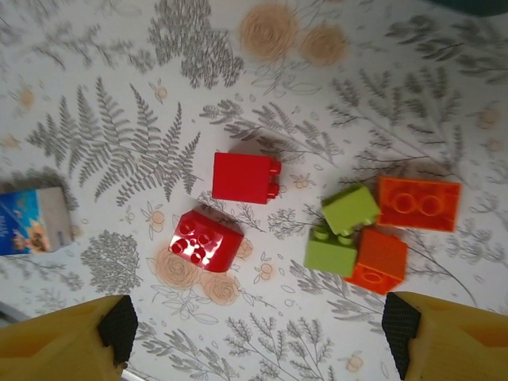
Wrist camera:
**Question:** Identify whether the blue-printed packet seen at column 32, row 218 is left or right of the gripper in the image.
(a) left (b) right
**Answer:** (a) left

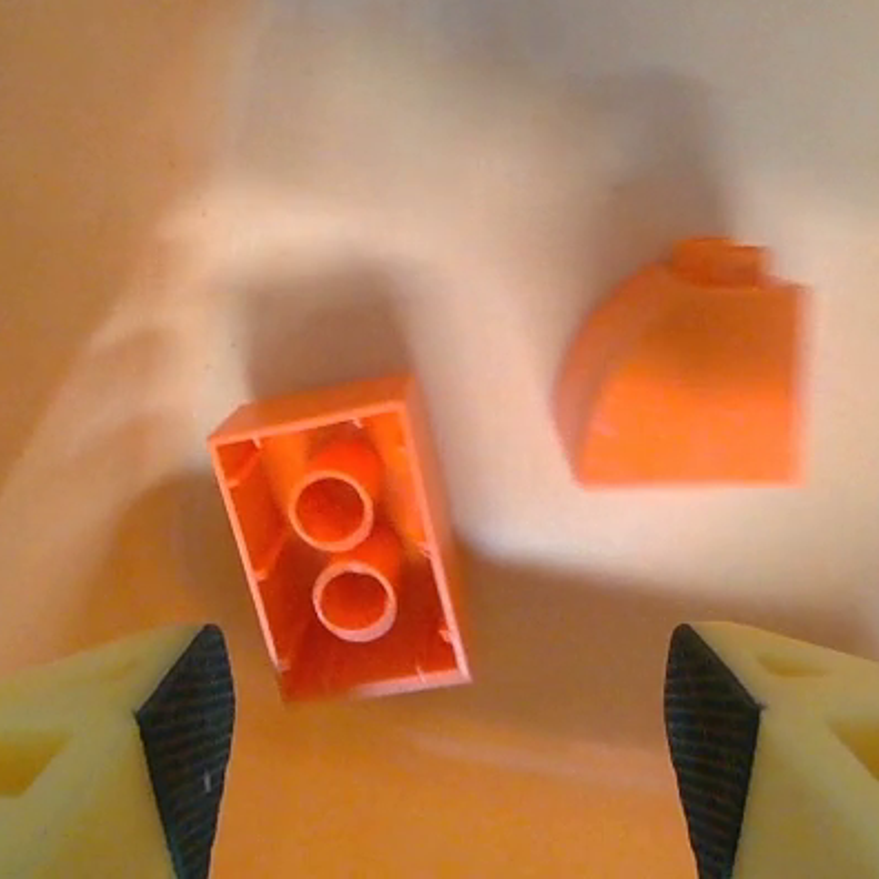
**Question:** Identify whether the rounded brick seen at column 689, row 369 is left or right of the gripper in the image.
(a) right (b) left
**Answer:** (a) right

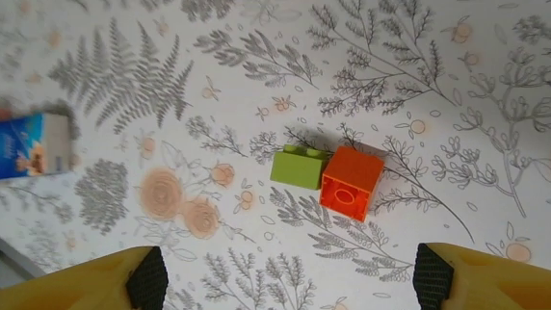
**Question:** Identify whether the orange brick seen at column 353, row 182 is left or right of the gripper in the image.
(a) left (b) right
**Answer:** (b) right

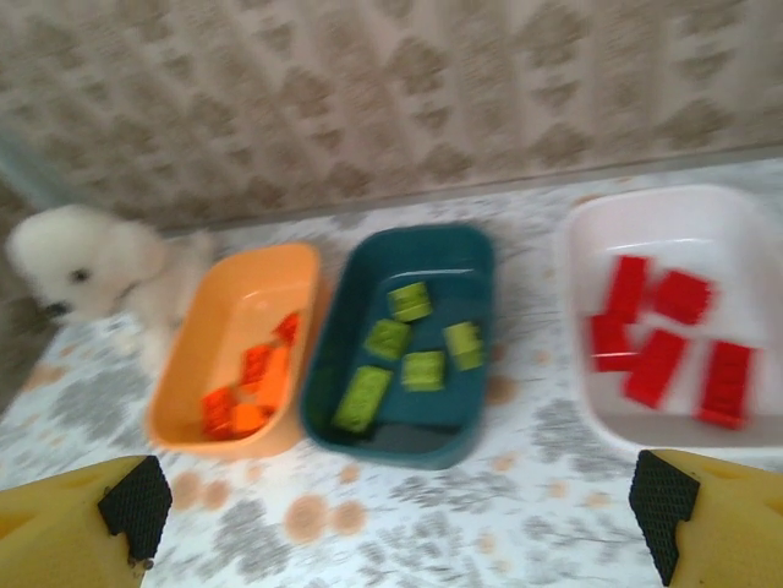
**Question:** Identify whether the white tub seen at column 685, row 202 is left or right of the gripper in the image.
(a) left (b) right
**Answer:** (b) right

